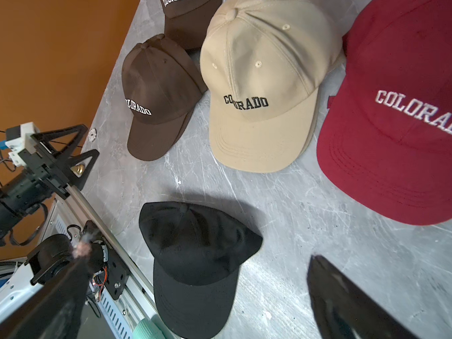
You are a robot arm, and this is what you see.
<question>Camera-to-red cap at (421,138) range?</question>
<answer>approx. 8.7in</answer>
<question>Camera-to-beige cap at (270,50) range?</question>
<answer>approx. 11.4in</answer>
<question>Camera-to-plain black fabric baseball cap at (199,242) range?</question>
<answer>approx. 13.0in</answer>
